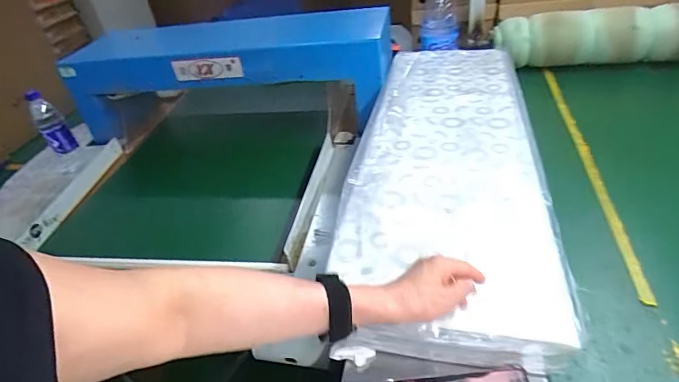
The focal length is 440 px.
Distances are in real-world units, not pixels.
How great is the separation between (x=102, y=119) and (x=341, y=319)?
109.5 centimetres

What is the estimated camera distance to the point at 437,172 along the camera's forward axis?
2.419ft

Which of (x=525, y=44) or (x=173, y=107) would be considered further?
(x=173, y=107)

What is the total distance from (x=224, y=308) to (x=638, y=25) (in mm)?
1338

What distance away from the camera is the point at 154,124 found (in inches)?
56.94

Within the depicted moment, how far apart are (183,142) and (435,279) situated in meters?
1.23

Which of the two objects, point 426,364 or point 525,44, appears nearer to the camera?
point 426,364

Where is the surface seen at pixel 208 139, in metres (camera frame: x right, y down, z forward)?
(-0.426, -0.169, 1.421)

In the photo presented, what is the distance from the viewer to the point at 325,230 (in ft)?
2.77

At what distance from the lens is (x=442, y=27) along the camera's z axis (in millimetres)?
1214

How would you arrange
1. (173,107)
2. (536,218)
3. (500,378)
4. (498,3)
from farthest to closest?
(173,107)
(498,3)
(536,218)
(500,378)

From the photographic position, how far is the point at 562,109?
105.9cm

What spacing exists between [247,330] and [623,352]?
479mm

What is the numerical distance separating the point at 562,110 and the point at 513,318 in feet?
2.40

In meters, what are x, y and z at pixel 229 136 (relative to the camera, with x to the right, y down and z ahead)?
(-0.348, -0.173, 1.379)

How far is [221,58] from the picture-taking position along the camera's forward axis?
1053mm

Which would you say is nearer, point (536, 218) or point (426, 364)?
point (426, 364)

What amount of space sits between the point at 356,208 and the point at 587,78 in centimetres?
98.2

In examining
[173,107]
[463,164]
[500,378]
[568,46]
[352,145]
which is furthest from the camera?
[173,107]

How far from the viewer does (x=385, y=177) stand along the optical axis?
724 mm

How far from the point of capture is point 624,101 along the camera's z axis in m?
1.21

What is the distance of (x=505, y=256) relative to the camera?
579 millimetres

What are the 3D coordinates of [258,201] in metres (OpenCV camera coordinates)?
(-0.179, 0.022, 0.967)
